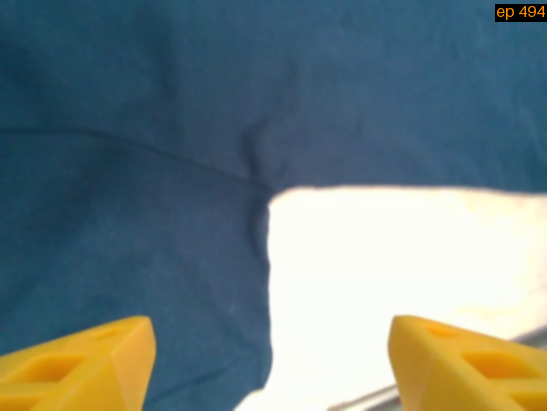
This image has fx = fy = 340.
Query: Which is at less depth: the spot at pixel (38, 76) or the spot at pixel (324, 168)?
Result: spot at pixel (38, 76)
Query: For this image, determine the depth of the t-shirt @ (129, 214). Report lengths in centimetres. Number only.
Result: 16.1
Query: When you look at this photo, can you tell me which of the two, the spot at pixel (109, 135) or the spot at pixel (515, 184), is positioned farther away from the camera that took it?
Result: spot at pixel (515, 184)
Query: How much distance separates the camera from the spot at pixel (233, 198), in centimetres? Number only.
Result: 18.8
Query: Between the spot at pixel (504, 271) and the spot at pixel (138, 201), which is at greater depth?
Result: spot at pixel (504, 271)
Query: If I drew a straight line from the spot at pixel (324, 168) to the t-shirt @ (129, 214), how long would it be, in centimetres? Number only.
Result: 12.2
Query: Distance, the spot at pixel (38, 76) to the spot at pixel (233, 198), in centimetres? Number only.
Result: 10.5
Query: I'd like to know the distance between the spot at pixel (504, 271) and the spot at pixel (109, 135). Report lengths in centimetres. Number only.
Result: 36.9
